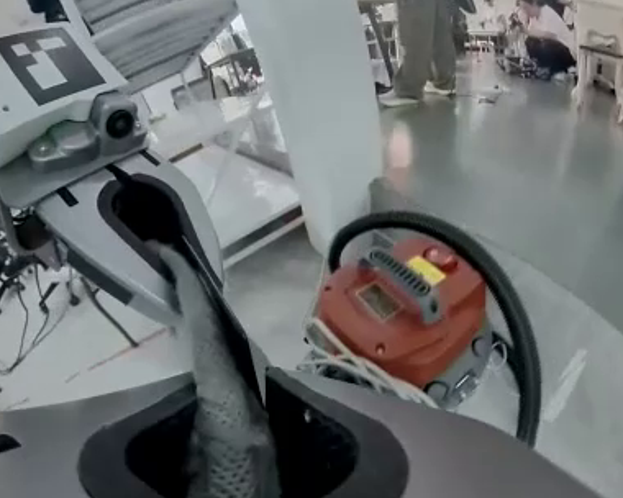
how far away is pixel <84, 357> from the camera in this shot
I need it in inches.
About 30.6 inches.
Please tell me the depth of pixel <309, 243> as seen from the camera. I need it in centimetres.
About 112.0 centimetres.
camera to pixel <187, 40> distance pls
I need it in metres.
About 0.934 metres.
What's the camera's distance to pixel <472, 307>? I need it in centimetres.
About 33.9 centimetres.
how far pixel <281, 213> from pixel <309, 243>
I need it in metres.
About 0.184 metres.
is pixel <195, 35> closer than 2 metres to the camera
Yep.
